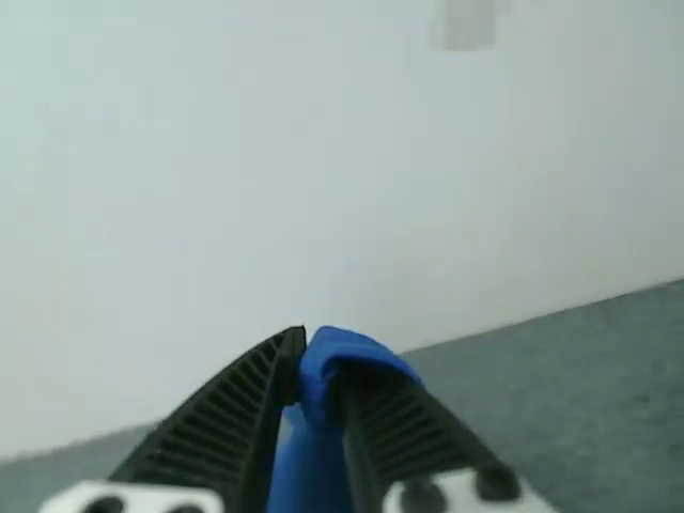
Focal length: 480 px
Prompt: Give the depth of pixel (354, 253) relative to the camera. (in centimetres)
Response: 54.4 centimetres.

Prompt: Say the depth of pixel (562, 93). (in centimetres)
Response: 50.7 centimetres from the camera.

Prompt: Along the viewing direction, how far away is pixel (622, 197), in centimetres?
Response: Its depth is about 57.0 centimetres.

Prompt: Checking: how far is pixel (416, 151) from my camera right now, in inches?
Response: Approximately 20.0 inches.

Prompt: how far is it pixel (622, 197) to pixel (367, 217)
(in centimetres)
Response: Roughly 30.6 centimetres in a straight line.

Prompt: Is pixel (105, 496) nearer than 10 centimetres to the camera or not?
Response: Yes

